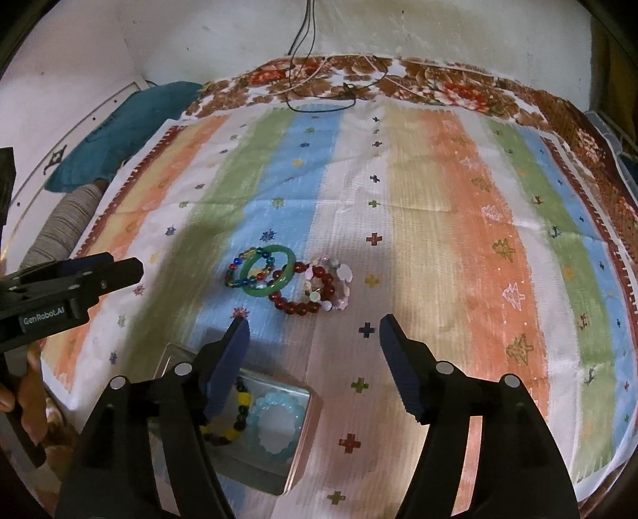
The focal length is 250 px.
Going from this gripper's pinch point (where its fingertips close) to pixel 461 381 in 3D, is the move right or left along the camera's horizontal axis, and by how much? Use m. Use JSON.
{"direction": "right", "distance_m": 0.049}

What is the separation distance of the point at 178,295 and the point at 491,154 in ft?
2.047

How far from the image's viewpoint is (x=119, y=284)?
0.120m

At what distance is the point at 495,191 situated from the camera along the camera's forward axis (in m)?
0.326

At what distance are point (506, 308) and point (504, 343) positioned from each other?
0.045 m

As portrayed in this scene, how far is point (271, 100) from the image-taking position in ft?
2.045

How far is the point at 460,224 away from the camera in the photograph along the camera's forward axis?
11.61 inches

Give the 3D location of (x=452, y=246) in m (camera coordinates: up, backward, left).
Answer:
(0.018, -0.278, -0.170)

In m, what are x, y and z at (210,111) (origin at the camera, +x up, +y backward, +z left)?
(0.514, -0.668, 0.370)

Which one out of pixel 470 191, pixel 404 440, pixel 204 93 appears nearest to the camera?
pixel 404 440

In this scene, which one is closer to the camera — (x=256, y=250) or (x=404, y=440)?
(x=404, y=440)

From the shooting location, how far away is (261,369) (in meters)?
0.232

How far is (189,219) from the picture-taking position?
1.223 ft

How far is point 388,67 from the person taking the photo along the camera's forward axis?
23.35 inches

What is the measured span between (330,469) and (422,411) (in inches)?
6.72

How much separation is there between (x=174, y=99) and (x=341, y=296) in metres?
0.962

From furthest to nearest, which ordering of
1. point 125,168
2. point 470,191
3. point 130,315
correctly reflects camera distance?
1. point 125,168
2. point 470,191
3. point 130,315

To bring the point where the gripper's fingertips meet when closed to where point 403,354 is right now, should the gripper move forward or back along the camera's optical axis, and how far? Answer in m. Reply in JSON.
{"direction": "back", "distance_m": 0.041}

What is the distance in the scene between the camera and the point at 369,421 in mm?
186

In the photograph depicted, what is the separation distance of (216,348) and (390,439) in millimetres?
184

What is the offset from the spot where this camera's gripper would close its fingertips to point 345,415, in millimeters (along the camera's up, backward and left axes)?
(-105, -65, -24)

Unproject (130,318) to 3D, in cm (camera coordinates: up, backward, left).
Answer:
(-8.3, -27.2, 27.1)

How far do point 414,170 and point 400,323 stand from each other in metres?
0.260

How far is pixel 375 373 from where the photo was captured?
0.213 meters

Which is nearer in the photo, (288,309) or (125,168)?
(288,309)

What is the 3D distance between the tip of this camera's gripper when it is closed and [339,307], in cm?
13.0

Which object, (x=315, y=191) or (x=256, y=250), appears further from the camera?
(x=315, y=191)
